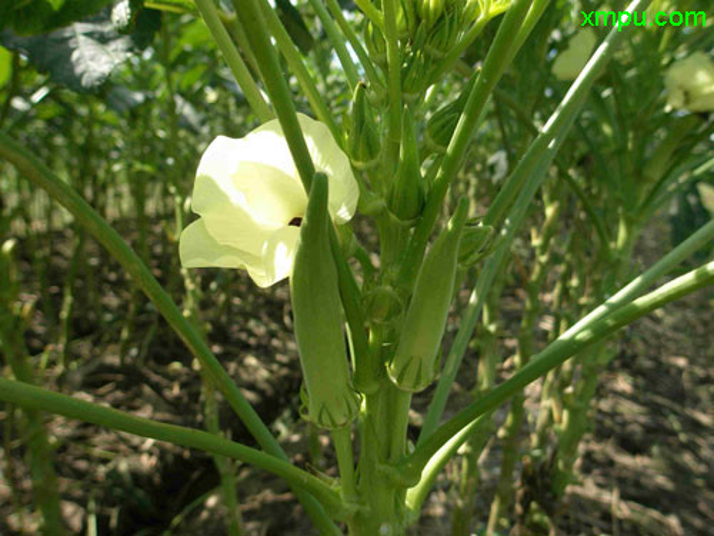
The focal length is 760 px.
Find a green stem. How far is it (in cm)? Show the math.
Pixel: (346, 463)
Edges: (342, 428), (350, 503)
Size in pixels = sqrt((350 - 342)^2 + (503 - 428)^2) = 75 px
Physical size: about 3.4 cm
Distance = focal length * physical size / size in pixels = 760 * 3.4 / 75 = 34.5 cm
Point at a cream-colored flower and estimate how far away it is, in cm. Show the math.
Pixel: (260, 200)
Edges: (183, 265), (333, 139)
Size in pixels = sqrt((333 - 183)^2 + (265 - 139)^2) = 196 px
Physical size: about 7.8 cm
Distance = focal length * physical size / size in pixels = 760 * 7.8 / 196 = 30.2 cm
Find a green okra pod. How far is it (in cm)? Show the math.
Pixel: (322, 319)
Edges: (313, 179), (330, 428)
Size in pixels = sqrt((330 - 313)^2 + (428 - 179)^2) = 250 px
Physical size: about 9.6 cm
Distance = focal length * physical size / size in pixels = 760 * 9.6 / 250 = 29.2 cm
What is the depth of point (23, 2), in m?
0.385
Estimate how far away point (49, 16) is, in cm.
39.1
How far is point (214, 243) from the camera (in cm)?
31.3
